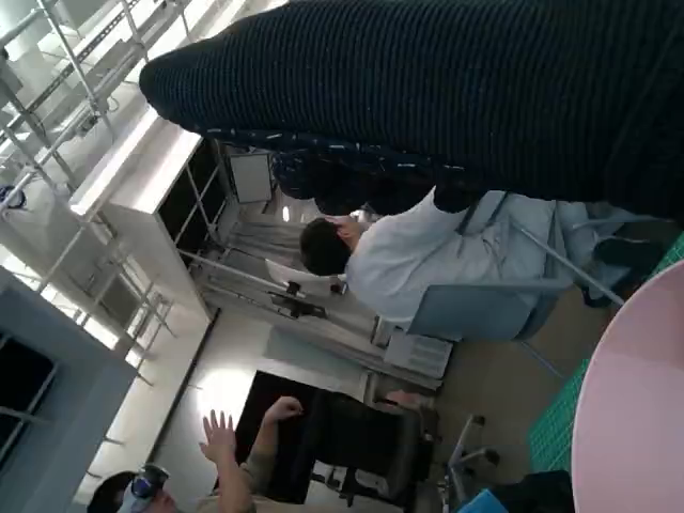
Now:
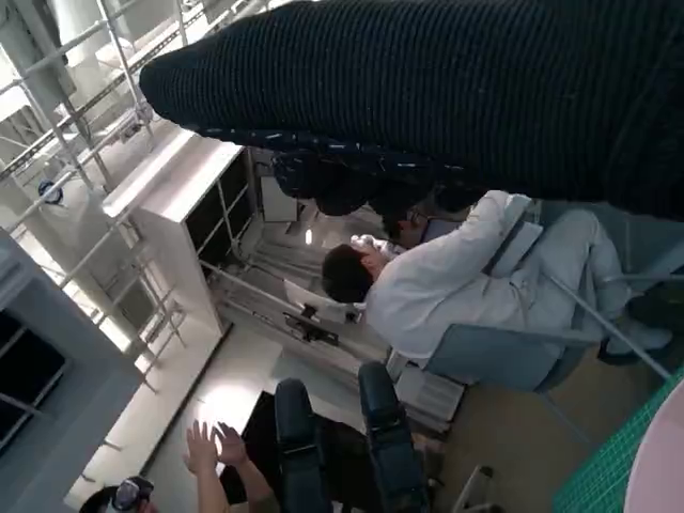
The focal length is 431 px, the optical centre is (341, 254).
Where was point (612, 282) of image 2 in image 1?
[580, 229]
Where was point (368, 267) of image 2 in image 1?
[344, 238]
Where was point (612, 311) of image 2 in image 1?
[582, 257]
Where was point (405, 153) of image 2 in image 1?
on the gripper
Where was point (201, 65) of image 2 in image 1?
on the gripper
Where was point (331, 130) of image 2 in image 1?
on the gripper
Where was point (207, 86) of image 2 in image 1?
on the gripper
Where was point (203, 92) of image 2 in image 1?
on the gripper
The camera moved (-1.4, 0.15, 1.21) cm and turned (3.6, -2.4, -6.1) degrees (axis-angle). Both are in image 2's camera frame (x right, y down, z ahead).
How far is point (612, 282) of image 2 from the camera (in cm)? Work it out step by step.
Match in image 1: (580, 229)
Lens distortion: small
With the camera's turn undone = (580, 229) rotated by (-3.6, 2.4, 6.1) degrees = (604, 283)
Parallax in x = 604 − 612 = -8 px, too small to triangulate
Estimated depth ≈ 103.6 cm
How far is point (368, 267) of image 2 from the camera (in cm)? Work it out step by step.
Match in image 1: (344, 238)
Lens distortion: small
With the camera's turn undone = (344, 238) rotated by (-3.6, 2.4, 6.1) degrees = (362, 266)
Parallax in x = 362 − 368 = -6 px, too small to triangulate
Estimated depth ≈ 116.4 cm
